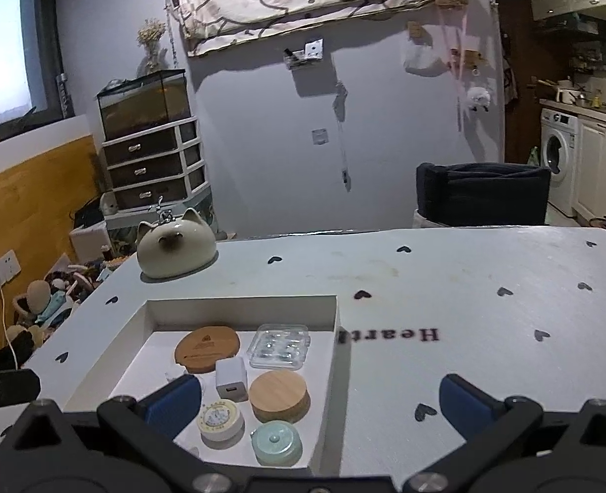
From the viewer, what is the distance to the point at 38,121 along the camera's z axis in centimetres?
122.0

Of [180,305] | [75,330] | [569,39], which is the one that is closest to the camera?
[180,305]

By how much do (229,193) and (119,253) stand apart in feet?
1.638

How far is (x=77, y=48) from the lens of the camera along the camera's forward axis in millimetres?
1267

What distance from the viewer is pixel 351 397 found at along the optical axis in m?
0.393

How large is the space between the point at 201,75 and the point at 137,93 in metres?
0.255

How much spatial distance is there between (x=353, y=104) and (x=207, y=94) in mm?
557

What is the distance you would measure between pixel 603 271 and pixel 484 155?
2.622ft

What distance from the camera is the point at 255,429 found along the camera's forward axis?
1.199 ft

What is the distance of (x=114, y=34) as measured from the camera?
1.225m

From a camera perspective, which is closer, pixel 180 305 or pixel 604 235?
pixel 180 305

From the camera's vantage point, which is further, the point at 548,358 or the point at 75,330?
the point at 75,330

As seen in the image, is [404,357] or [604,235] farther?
[604,235]

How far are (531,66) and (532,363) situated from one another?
3.372 metres

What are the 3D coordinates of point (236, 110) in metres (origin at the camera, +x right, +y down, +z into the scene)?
(-0.255, -0.519, 1.328)

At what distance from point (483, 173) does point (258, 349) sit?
2.337 feet

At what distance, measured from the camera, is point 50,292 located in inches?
41.66

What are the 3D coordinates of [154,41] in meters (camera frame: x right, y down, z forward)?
(-0.557, -0.775, 1.145)

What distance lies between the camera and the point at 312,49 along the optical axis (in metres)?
1.152

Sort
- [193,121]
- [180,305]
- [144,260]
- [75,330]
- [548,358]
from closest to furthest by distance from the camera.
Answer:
[548,358] → [180,305] → [75,330] → [144,260] → [193,121]

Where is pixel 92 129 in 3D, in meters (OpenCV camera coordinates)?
(-0.960, -0.555, 1.435)

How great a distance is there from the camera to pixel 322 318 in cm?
51.4

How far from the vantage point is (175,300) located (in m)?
0.556
